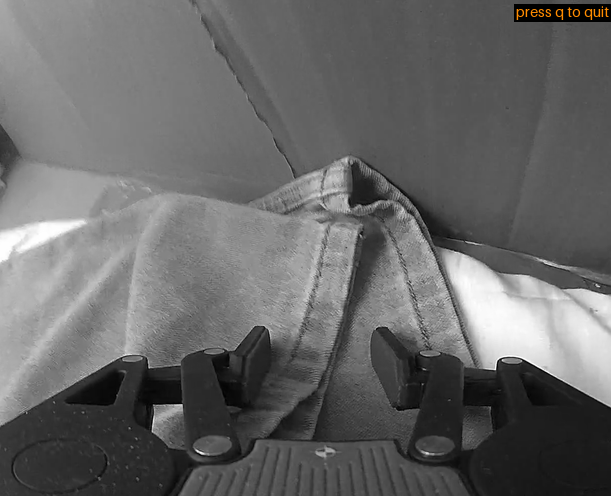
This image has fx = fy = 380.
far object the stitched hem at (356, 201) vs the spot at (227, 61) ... the stitched hem at (356, 201)
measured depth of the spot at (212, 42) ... 5.6 inches
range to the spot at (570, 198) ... 4.8 inches
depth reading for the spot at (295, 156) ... 7.4 inches
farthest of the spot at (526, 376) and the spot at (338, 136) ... the spot at (338, 136)
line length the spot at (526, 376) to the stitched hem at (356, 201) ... 4.6 inches
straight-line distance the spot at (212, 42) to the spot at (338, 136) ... 2.8 inches
